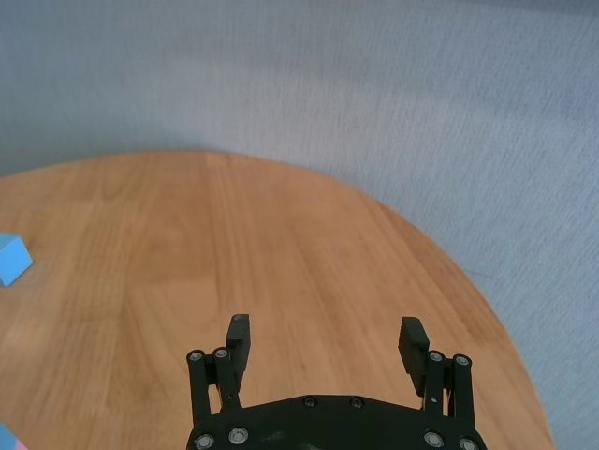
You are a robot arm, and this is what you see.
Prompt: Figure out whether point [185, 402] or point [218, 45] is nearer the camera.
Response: Point [185, 402]

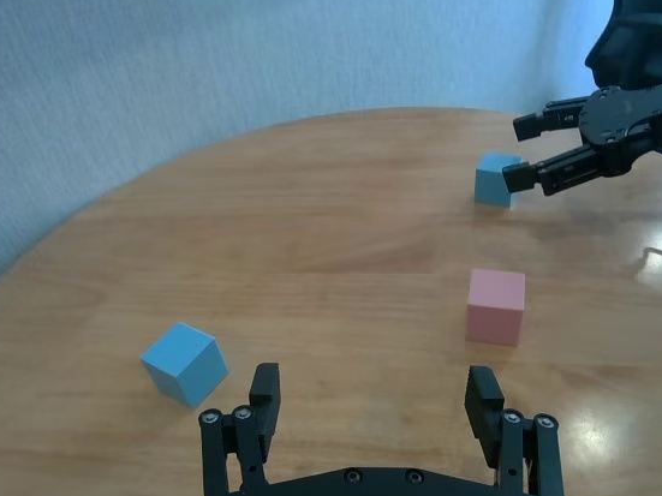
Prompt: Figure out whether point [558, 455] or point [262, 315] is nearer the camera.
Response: Point [558, 455]

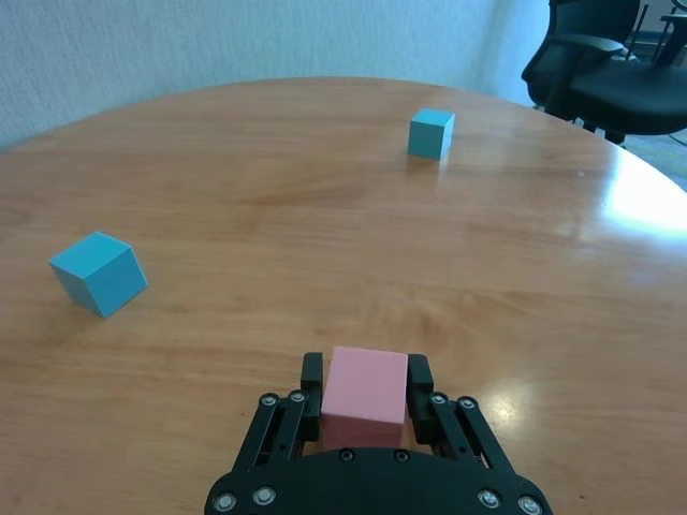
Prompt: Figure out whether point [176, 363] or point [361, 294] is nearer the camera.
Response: Point [176, 363]

